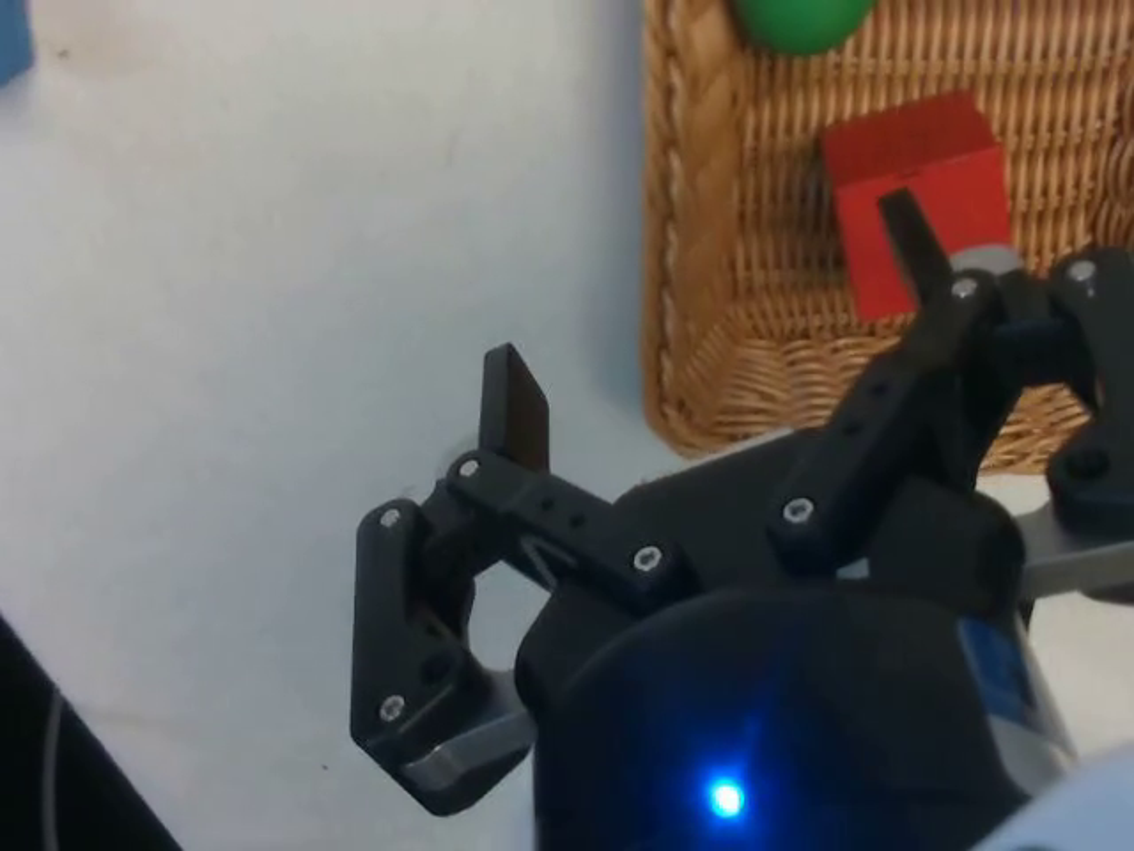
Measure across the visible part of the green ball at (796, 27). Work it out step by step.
True size: about 3.3 cm
Edges: (745, 27), (856, 27)
Size in the image = 856 - 745 = 111 px
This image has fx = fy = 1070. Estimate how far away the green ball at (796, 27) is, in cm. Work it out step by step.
Depth = focal length * true size / size in the image = 1070 * 3.3 / 111 = 31.8 cm
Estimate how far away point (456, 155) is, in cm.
40.1
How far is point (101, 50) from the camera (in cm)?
38.5
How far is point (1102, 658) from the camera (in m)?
0.539
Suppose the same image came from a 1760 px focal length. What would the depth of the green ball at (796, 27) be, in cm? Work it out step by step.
Depth = focal length * true size / size in the image = 1760 * 3.3 / 111 = 52.3 cm
